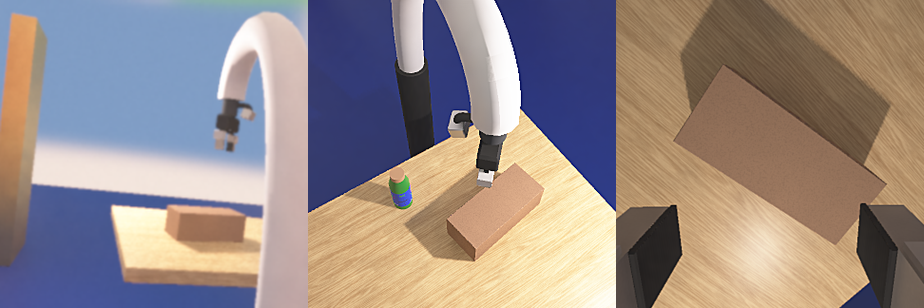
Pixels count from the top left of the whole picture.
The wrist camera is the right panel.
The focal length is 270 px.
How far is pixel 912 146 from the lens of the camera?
13.06 inches

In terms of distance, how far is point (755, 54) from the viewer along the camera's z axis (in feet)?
1.011

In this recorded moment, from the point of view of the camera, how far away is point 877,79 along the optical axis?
12.32 inches

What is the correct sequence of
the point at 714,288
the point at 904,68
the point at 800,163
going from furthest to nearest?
the point at 714,288 > the point at 904,68 > the point at 800,163

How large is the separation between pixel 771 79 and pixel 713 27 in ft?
0.274

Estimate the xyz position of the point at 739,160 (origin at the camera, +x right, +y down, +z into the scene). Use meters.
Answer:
(-0.029, 0.007, 0.262)

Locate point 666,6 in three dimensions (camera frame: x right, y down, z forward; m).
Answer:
(-0.109, -0.158, 0.298)

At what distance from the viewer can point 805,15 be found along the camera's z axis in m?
0.298

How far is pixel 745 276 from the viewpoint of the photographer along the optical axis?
377 millimetres

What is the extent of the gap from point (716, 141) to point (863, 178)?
149 mm

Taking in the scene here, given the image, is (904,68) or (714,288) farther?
(714,288)

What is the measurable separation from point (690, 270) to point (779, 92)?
0.878 feet

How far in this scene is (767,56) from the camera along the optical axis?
30.9 centimetres

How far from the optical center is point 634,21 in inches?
11.90

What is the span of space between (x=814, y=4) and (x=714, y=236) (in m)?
0.308

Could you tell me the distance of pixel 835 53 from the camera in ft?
1.006

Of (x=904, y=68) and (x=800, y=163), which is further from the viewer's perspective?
(x=904, y=68)
